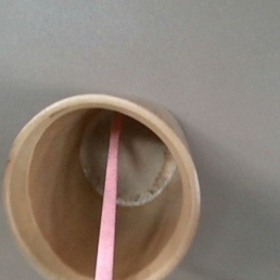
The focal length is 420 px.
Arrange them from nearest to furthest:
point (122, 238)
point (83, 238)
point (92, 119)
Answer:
point (83, 238)
point (122, 238)
point (92, 119)

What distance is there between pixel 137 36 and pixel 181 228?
0.479 ft

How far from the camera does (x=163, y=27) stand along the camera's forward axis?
28.0 cm

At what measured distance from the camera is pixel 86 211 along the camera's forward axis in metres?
0.246

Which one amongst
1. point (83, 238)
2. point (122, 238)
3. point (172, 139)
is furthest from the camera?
point (122, 238)

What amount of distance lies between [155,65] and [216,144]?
0.067 metres

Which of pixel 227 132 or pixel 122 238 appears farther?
pixel 227 132

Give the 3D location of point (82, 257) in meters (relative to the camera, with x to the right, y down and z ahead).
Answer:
(-0.028, 0.056, 0.196)

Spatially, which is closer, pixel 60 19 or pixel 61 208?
pixel 61 208

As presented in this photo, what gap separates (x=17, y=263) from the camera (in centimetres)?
30.6

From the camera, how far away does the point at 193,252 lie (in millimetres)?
295

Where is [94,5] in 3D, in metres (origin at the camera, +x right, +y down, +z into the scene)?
(-0.030, -0.088, 0.282)

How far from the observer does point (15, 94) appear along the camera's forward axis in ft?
0.957

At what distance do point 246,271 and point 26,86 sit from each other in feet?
0.663

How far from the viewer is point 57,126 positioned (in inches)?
7.94

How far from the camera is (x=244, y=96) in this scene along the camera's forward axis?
0.281m

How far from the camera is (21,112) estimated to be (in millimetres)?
293

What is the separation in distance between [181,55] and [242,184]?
3.75 inches

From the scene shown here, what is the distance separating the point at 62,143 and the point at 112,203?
0.053m

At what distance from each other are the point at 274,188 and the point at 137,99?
0.111m

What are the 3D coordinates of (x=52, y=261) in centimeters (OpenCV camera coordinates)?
(-3.9, 5.4, 18.1)

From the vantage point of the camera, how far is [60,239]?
200mm

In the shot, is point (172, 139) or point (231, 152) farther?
point (231, 152)
